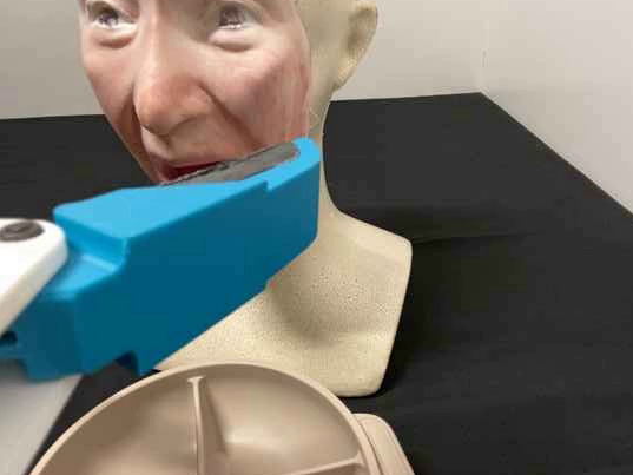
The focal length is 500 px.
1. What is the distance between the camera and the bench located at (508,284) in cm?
roughly 45.5 cm
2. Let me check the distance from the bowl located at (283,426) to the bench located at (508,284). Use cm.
roughly 24.8 cm
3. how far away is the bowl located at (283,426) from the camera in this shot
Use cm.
roughly 32.1 cm
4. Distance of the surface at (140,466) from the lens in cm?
roughly 31.2 cm
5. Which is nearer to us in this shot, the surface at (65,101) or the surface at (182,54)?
the surface at (182,54)
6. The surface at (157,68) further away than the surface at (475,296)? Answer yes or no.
no
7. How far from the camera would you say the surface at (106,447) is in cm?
roughly 30.6 cm
